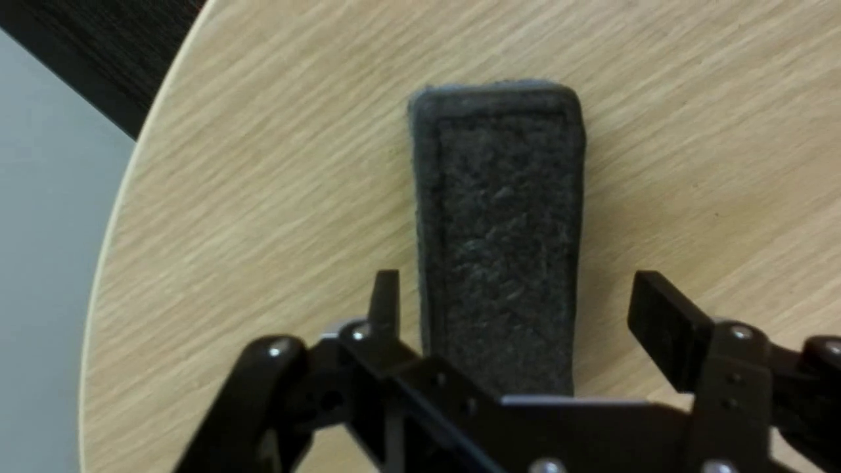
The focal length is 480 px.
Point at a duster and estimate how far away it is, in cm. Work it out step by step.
Location: (502, 230)
Endpoints: (417, 245), (580, 236)
Size in the image = √((580 − 417)² + (245 − 236)²) = 163 px
Physical size ≈ 5.0 cm
Distance from the camera = focal length × physical size ÷ size in the image = 480 × 5.0 ÷ 163 = 14.7 cm
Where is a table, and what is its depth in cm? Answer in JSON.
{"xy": [263, 198], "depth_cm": 15.9}
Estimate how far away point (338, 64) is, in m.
0.147
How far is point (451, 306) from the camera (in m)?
0.152
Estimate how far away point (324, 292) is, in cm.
17.1
